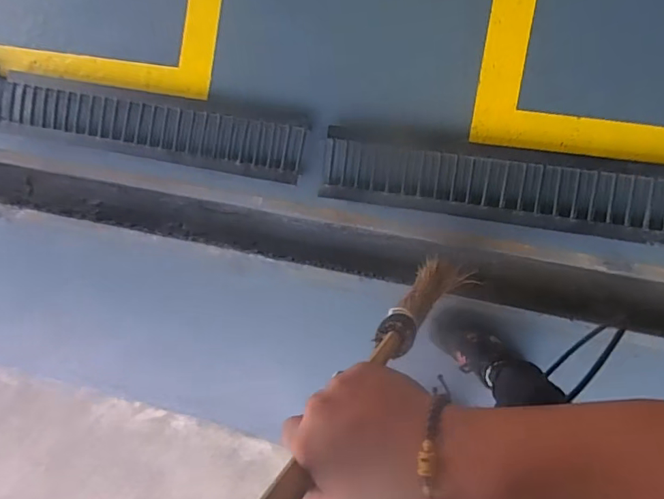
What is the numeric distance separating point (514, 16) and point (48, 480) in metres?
1.939

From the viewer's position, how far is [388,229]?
128.5cm

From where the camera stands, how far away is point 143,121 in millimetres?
1452

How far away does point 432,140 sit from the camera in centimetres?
120.3

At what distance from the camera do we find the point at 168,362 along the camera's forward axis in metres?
1.494

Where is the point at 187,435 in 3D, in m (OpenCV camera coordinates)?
(-0.423, 0.551, 1.501)

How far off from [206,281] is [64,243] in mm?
528

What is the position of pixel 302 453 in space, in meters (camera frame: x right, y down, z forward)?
(-0.018, 0.136, 0.330)

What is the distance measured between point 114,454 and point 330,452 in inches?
58.94

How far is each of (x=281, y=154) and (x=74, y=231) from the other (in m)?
0.735

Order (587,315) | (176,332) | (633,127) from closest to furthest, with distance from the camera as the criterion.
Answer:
(633,127) → (587,315) → (176,332)

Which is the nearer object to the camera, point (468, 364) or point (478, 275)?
point (468, 364)

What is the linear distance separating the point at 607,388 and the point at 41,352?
1.656 metres

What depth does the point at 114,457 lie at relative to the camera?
61.92 inches

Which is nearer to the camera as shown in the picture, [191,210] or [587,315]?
[587,315]

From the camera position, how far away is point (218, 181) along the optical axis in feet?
4.665

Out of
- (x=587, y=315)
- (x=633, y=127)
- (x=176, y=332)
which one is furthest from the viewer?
(x=176, y=332)

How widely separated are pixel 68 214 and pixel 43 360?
1.533ft

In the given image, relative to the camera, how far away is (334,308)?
1.350 meters

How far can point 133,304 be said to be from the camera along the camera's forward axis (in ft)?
4.997

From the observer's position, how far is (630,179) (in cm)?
106.5

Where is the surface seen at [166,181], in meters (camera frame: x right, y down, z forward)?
(-0.489, -0.204, 1.509)

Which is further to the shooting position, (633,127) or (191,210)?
(191,210)
